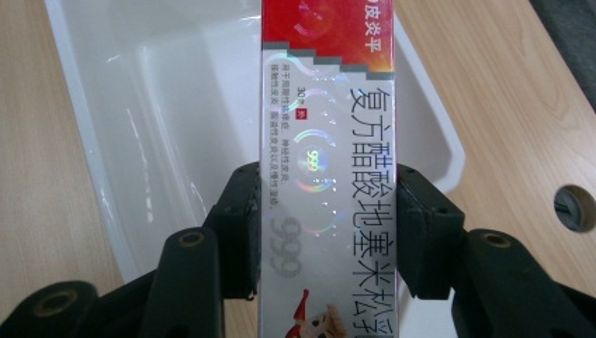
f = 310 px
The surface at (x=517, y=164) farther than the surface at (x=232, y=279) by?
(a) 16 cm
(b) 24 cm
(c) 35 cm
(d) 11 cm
b

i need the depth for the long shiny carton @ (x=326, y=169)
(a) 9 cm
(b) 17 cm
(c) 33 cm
a

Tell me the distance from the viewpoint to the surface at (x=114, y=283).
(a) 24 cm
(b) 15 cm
a

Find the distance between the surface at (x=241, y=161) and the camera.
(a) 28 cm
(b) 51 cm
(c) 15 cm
a

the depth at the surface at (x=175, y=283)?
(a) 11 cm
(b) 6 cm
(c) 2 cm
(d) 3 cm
b

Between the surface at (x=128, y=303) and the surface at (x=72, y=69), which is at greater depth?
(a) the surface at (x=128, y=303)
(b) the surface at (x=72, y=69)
b

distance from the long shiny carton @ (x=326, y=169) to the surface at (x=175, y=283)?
5 cm

